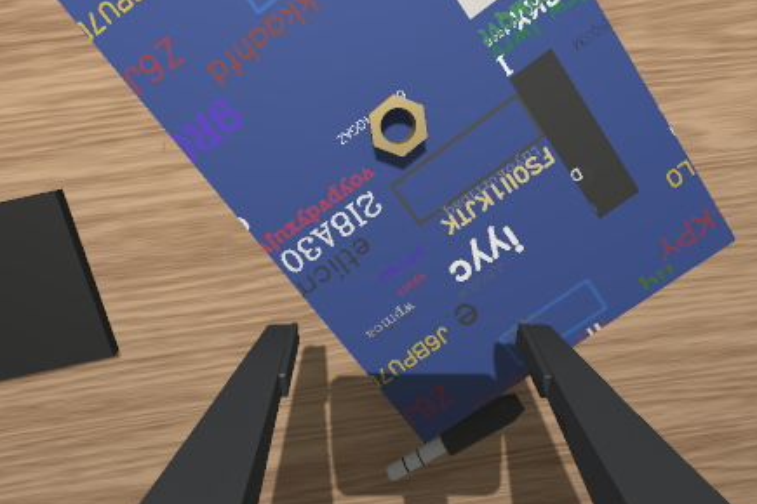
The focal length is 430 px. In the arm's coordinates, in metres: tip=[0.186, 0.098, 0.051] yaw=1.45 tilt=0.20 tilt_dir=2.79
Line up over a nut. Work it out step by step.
Nut: pixel (416, 126)
Going straight down, the gripper lands at: (392, 279)
Offset right in the picture: about 0.008 m
Offset up in the picture: about 0.061 m
Picture right, in the arm's axes = (cos(yaw), sin(yaw)) = (cos(1.45), sin(1.45)) = (0.121, 0.993)
Picture up, in the arm's axes = (-sin(yaw), cos(yaw)) = (-0.993, 0.121)
Move = offset right * picture right + offset up * picture up = 0.008 * (0.121, 0.993) + 0.061 * (-0.993, 0.121) = (-0.060, 0.015) m
Target = tip + move = (0.186, 0.098) + (-0.060, 0.015) = (0.126, 0.113) m
Distance to move = sqrt((-0.060)^2 + 0.015^2) = 0.062 m
Lined up before moving (within 0.02 m)? 0.062 >= 0.02, so no
